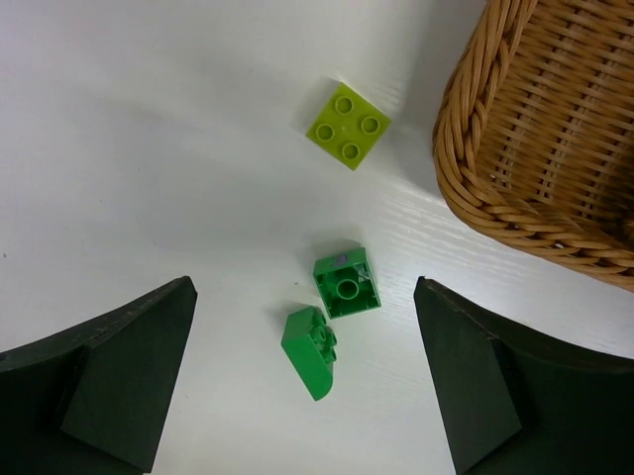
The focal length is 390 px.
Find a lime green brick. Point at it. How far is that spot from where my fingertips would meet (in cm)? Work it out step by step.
Where the fingertips would meet: pixel (303, 286), depth ≈ 14.9 cm
Lime green brick: pixel (349, 126), depth ≈ 19.6 cm
Forward = object depth − fingertip depth = 19.6 − 14.9 = 4.7 cm
Right of the fingertips ≈ 2.1 cm
Down from the fingertips ≈ -7.5 cm
Distance = √(forward² + right² + down²) = √(4.7² + 2.1² + (-7.5)²) = 9.1 cm
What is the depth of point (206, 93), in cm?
21.0
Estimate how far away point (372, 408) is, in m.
0.279
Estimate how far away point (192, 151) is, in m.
0.222
